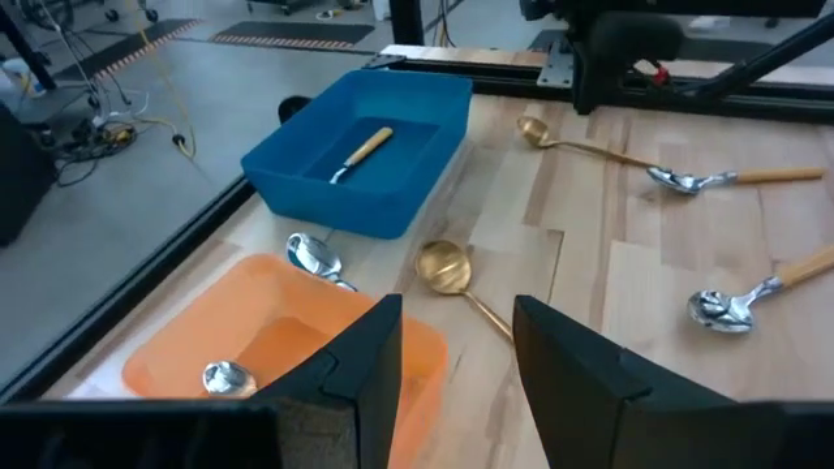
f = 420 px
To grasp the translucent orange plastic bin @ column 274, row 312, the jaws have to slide left.
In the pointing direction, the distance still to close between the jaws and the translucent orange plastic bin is 227 mm.
